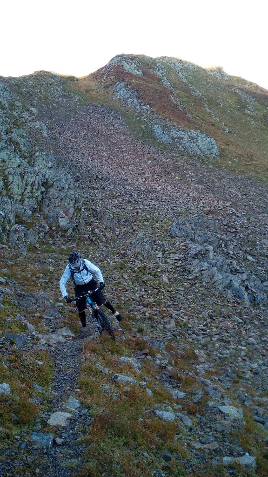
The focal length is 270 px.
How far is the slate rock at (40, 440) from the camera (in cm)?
456.6
